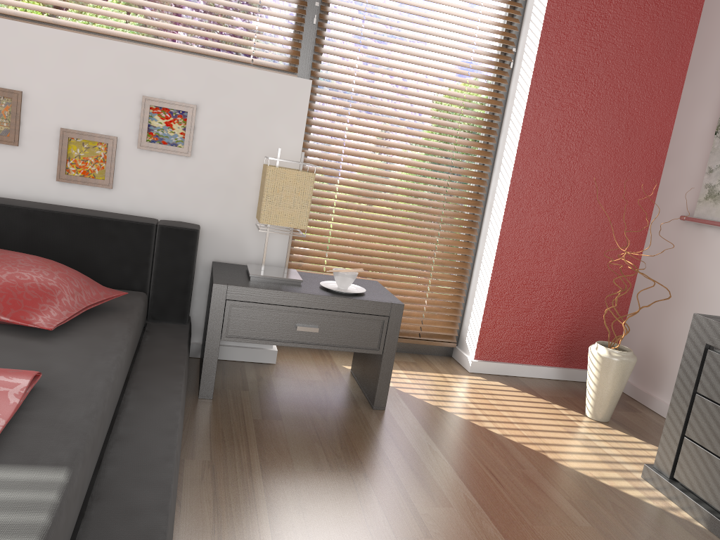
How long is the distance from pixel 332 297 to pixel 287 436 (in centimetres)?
51

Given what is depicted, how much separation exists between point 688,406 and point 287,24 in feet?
7.10

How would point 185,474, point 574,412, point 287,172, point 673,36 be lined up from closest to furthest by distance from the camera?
point 185,474, point 287,172, point 574,412, point 673,36

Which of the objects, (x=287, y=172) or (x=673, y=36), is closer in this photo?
(x=287, y=172)

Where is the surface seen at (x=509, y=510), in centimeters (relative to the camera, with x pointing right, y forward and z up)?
(43, 181, -70)

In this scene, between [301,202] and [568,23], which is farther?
[568,23]

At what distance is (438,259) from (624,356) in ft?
3.20

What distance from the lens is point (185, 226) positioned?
7.69 ft

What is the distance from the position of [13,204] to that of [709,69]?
9.80ft

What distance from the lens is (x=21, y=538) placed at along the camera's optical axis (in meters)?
0.89

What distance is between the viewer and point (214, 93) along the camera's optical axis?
2.44 meters

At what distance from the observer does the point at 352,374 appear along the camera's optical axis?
2720 mm

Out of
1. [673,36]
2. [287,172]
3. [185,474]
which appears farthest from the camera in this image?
[673,36]

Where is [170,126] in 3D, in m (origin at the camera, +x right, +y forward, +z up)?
(-0.74, 2.42, 0.56)

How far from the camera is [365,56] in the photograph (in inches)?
113

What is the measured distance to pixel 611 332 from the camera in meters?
3.21

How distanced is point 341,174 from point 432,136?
0.47m

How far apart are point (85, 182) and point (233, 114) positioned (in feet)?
2.05

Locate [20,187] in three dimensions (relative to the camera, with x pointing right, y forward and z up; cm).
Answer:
(-128, 235, 31)

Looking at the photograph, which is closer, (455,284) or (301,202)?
(301,202)

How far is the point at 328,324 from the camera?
89.7 inches

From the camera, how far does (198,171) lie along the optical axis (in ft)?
8.14

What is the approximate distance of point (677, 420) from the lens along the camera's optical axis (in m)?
2.08
